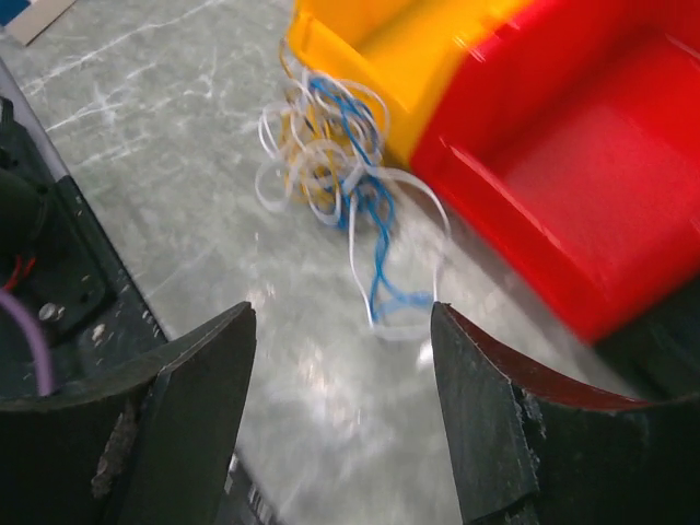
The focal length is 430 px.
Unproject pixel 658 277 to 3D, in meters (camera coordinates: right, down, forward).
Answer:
(0.109, 0.006, 0.154)

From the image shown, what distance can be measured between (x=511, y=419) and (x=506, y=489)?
1.3 cm

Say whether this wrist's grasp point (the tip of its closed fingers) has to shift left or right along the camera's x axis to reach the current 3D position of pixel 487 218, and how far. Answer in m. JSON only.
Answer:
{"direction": "right", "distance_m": 0.066}

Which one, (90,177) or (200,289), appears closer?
(200,289)

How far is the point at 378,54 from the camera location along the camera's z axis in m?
0.288

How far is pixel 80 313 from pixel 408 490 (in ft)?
0.737

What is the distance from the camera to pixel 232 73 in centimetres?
31.6

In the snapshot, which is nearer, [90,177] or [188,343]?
[188,343]

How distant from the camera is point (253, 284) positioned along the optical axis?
0.260 m

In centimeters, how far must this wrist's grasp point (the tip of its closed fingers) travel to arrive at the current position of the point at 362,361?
9.0

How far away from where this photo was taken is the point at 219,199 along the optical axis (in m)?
0.284

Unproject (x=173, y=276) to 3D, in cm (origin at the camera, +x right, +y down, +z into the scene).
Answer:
(-11.8, 1.0, 27.4)

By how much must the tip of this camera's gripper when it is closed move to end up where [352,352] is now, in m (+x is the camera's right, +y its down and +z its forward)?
(0.002, 0.032, 0.085)

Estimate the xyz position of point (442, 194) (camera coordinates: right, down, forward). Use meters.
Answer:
(0.042, -0.033, 0.216)

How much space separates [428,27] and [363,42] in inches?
1.74

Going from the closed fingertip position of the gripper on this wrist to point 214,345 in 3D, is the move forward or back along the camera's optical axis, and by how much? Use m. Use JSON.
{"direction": "back", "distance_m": 0.041}

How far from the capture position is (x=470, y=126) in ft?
0.703

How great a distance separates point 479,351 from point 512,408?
0.027m

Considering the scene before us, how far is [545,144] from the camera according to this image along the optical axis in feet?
0.795

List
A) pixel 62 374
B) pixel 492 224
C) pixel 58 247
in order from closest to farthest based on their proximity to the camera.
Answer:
pixel 492 224 < pixel 62 374 < pixel 58 247

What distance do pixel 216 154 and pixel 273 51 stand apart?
0.089 meters

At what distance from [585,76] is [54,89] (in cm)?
40.4

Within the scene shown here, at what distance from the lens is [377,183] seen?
25.2 cm

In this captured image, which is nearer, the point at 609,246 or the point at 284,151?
the point at 609,246

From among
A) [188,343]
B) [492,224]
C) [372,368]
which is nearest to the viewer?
[188,343]

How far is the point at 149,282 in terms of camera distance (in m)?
0.277

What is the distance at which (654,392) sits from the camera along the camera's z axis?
6.64 inches
